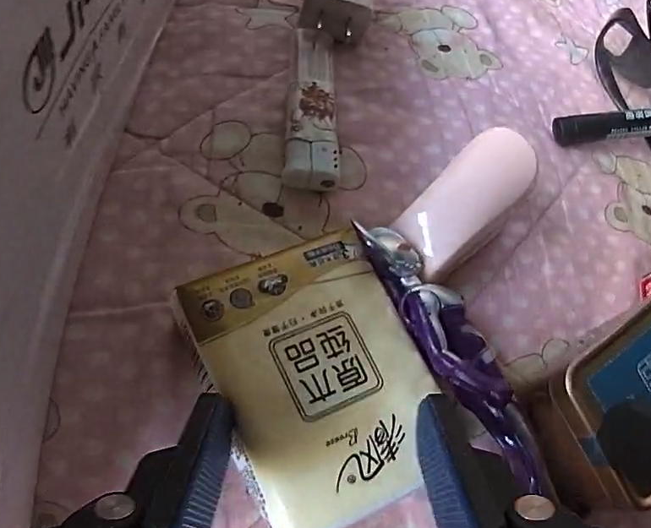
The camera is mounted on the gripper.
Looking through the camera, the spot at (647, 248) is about 0.206 metres away.
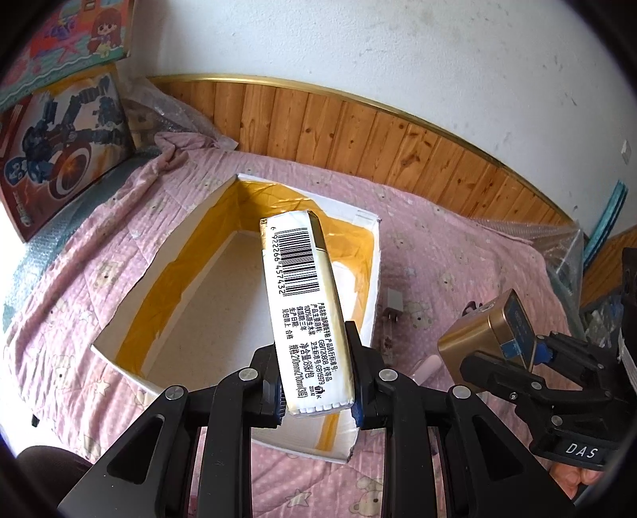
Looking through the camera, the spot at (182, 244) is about 0.264 metres away.
